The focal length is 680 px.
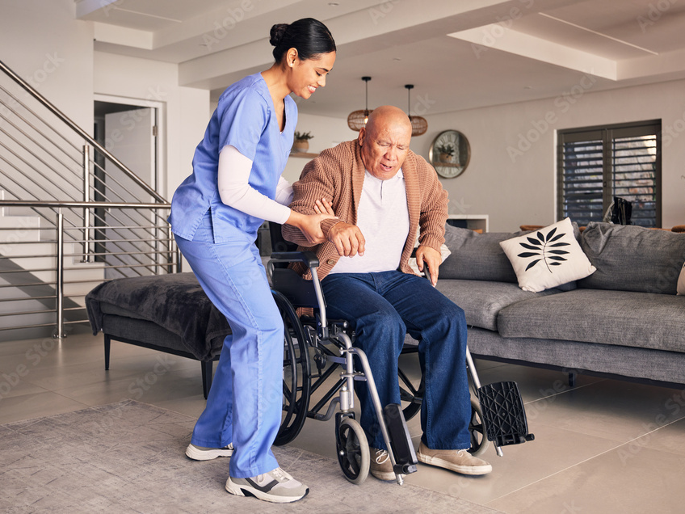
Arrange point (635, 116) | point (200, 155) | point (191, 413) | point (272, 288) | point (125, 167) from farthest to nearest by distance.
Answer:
1. point (635, 116)
2. point (125, 167)
3. point (191, 413)
4. point (272, 288)
5. point (200, 155)

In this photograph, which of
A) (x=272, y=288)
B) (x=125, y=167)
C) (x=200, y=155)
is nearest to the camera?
(x=200, y=155)

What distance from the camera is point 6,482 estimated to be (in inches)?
78.4

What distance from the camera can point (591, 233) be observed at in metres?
3.53

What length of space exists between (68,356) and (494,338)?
2.55 metres

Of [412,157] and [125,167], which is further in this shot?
[125,167]

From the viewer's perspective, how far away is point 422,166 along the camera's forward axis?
2399 mm

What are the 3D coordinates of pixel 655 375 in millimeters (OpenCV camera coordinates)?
(1166, 441, 2563)

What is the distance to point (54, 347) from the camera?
4.39 m

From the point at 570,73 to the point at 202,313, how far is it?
6.15m

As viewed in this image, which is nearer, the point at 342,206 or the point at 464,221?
the point at 342,206

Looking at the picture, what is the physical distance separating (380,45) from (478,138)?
4681 mm

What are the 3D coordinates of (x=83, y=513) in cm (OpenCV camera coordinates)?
(-67, 67, 177)

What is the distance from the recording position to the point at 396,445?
5.96 feet

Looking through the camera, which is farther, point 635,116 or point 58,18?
point 635,116

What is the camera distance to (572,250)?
135 inches

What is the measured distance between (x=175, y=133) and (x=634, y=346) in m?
5.58

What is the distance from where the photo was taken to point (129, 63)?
6.73 m

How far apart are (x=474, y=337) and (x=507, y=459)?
972 mm

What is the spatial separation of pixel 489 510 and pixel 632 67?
7406 mm

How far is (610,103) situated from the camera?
343 inches

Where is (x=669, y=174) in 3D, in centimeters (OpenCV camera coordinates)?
(392, -99, 825)

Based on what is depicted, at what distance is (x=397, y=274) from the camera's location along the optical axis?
91.4 inches
